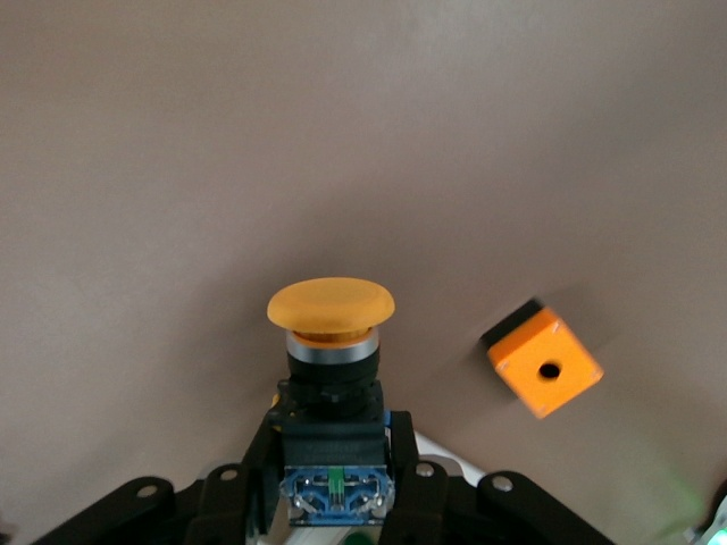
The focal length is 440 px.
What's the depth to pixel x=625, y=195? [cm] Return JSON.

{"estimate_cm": 42.4}

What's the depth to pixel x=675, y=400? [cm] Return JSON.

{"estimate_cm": 49.4}

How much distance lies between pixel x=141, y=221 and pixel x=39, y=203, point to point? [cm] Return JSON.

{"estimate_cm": 10.2}

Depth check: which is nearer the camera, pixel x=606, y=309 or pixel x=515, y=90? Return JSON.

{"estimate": "pixel x=515, y=90"}

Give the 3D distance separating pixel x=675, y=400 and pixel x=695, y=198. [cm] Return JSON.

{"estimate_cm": 23.1}

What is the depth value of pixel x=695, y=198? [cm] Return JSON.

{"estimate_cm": 42.3}

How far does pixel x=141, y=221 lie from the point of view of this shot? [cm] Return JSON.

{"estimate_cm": 44.0}

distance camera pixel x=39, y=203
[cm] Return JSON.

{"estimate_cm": 43.5}

